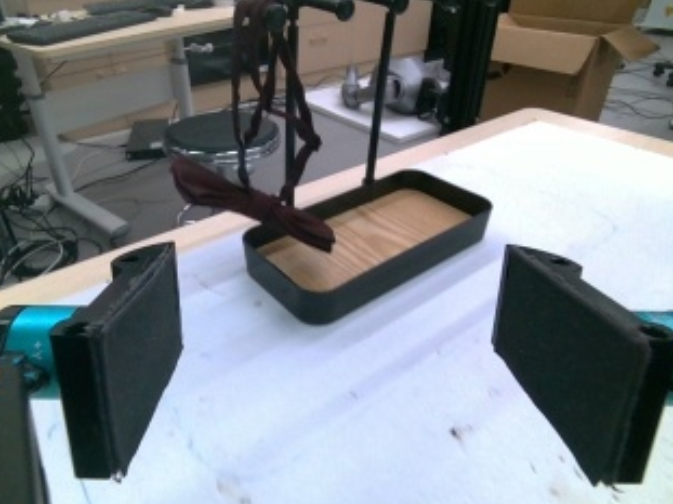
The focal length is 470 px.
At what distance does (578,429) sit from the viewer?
8.1 cm

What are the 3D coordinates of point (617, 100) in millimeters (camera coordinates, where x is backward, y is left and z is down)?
(-2950, -1665, -904)

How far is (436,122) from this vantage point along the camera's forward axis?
2426 mm

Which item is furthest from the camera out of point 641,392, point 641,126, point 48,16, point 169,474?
point 641,126

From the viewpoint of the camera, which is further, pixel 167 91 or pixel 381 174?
pixel 167 91

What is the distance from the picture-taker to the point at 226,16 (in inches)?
59.14

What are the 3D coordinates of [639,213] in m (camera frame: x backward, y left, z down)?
(-0.461, -0.279, -0.036)

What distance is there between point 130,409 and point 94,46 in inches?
53.96

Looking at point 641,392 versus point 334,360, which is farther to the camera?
point 334,360

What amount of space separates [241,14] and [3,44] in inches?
50.62

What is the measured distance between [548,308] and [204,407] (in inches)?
8.64

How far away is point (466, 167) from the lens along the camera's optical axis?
536mm

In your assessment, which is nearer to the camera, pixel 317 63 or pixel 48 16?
pixel 48 16

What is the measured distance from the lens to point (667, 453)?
254 millimetres

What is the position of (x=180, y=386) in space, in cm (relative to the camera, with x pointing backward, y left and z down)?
(-27.2, 9.3, 8.0)

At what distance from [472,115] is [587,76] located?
26.04 inches

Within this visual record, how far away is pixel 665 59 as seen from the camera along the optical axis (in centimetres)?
357.9

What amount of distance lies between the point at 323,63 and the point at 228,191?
9.999ft

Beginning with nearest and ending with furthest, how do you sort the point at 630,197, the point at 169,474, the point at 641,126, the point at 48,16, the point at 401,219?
1. the point at 169,474
2. the point at 401,219
3. the point at 630,197
4. the point at 48,16
5. the point at 641,126

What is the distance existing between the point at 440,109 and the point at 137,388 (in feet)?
8.053

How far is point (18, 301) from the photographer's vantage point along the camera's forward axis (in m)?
0.337

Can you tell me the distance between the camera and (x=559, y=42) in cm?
181.1

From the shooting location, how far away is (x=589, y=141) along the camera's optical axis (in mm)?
612
